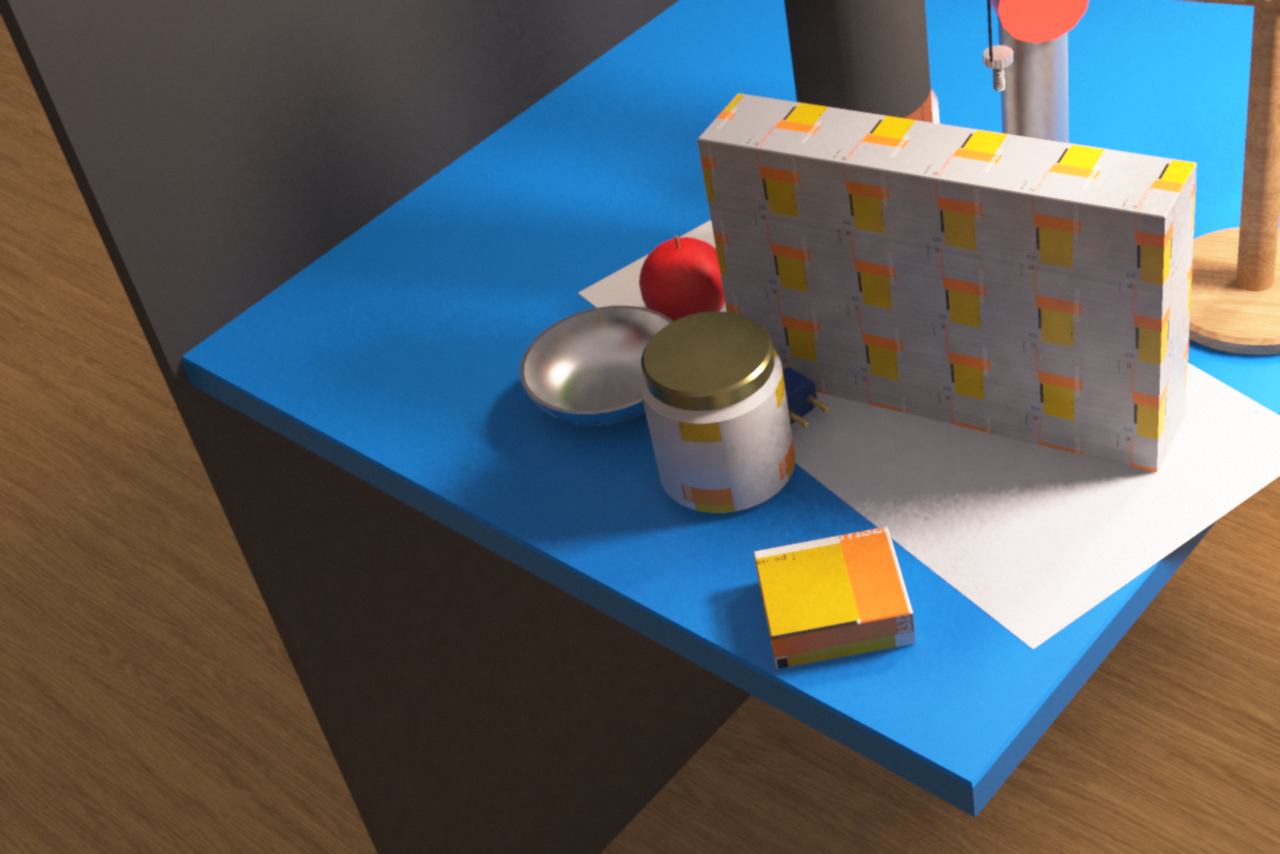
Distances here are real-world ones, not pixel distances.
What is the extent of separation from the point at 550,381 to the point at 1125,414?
39.0cm

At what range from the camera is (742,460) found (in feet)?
3.549

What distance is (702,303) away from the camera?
1.230m

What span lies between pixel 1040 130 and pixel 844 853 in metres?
1.024

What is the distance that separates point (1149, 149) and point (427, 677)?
0.824 meters

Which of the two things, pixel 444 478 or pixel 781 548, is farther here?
pixel 444 478

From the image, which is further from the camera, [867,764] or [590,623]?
[867,764]

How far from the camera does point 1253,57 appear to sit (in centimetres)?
106.4

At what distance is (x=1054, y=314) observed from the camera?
1.039m

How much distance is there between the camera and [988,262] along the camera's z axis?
40.89 inches

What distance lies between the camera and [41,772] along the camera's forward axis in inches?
90.10

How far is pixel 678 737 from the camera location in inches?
82.31

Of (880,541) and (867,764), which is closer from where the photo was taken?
(880,541)

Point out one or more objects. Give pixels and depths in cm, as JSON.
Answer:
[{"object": "bolt", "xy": [998, 63], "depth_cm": 114.6}, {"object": "jar", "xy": [717, 412], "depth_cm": 105.9}]

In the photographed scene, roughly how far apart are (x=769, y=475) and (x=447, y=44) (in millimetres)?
532

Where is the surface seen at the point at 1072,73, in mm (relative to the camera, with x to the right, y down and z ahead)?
(349, -285, 1429)

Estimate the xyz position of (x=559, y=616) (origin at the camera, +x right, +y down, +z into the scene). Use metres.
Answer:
(-0.083, 0.195, 1.826)

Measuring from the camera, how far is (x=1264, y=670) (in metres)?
2.085
